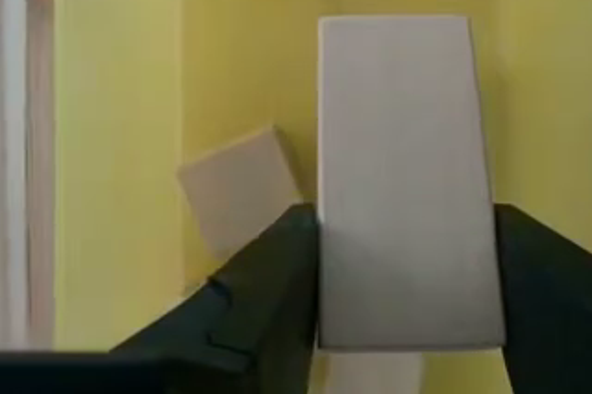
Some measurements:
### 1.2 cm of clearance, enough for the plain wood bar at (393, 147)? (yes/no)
No

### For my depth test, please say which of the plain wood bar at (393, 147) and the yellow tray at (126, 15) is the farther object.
The yellow tray

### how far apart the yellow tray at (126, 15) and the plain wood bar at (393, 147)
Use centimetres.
14 cm

